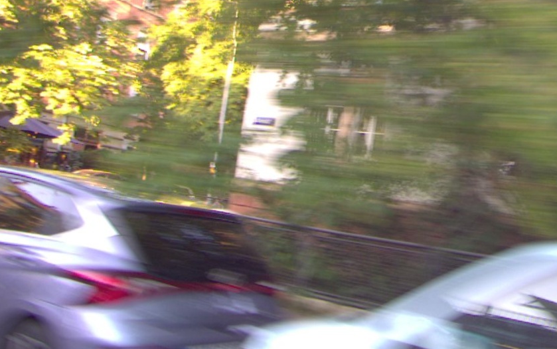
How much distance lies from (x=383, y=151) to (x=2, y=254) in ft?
8.11

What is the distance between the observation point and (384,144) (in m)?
3.10

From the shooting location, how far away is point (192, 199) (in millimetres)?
3393

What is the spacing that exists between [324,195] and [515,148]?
1.09 meters

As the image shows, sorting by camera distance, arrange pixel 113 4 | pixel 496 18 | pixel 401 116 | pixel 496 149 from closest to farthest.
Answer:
pixel 496 18, pixel 401 116, pixel 496 149, pixel 113 4

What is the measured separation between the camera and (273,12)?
3357mm

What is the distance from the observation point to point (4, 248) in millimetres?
4363

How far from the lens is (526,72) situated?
2768 millimetres

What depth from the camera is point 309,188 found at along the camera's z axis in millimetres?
3134

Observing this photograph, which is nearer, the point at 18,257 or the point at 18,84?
the point at 18,257

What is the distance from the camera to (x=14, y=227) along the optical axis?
4758 millimetres

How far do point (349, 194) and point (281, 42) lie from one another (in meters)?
0.84

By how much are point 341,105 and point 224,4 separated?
73cm

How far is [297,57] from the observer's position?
131 inches

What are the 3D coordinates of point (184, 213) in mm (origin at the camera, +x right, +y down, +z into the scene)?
(-586, 251, 4516)

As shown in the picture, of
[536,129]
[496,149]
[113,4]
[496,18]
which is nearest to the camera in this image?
[536,129]

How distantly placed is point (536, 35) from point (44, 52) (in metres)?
3.92

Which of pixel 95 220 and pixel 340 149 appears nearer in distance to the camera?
pixel 340 149

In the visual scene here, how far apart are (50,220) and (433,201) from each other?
2.41 metres

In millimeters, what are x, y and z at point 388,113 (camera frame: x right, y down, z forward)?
(535, -286, 3153)

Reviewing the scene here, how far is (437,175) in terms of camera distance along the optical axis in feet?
9.94

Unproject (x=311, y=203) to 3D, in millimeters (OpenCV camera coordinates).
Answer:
(158, 128, 3102)
